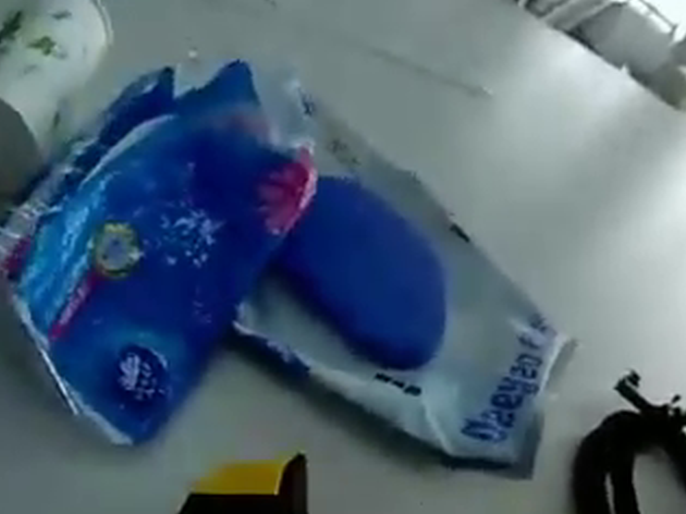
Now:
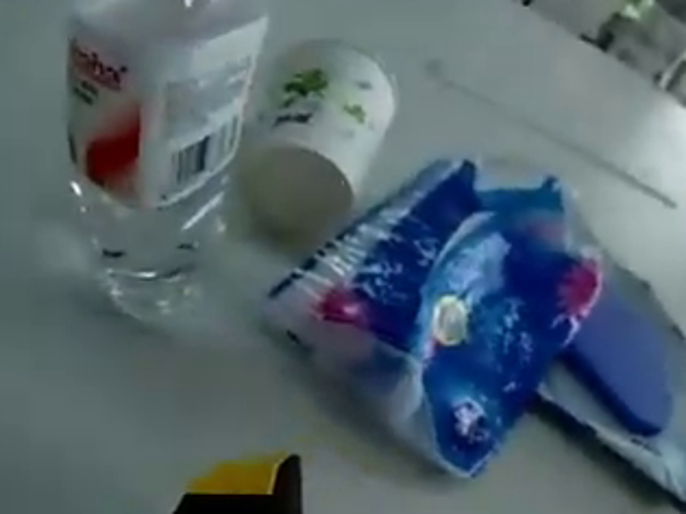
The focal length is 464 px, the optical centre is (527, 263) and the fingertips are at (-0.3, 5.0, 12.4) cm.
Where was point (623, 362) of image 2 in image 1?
[367, 277]
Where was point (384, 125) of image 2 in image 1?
[92, 54]
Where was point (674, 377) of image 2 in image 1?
[452, 291]
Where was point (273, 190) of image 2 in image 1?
out of view
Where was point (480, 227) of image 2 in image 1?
[152, 134]
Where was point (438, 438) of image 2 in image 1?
[99, 396]
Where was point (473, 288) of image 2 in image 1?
[144, 207]
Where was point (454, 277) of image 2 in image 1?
[114, 197]
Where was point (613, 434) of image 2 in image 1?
[340, 371]
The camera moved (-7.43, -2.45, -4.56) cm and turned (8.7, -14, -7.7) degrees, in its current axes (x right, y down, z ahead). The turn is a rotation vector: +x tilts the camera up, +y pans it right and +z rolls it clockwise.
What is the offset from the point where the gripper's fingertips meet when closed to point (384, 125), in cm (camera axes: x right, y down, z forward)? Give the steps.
Match in image 1: (92, 54)
Lens distortion: too large to triangulate
Estimated depth ≈ 21.5 cm
Right of the camera ≈ -7.1 cm
Down from the camera ≈ -6.9 cm
Offset = (right, down, depth) - fingertips = (-7.1, -6.9, 21.5) - (-0.3, 5.0, 12.4) = (-6.8, -11.9, 9.1) cm
Would closing now pinch that exact spot? no
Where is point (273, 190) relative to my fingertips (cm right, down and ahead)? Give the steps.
Match in image 1: out of view, so can't triangulate
Estimated depth ≈ 16.9 cm
Right of the camera ≈ -10.5 cm
Down from the camera ≈ -3.0 cm
Offset = (right, down, depth) - fingertips = (-10.5, -3.0, 16.9) - (-0.3, 5.0, 12.4) = (-10.2, -8.0, 4.5) cm
Would closing now pinch that exact spot? no
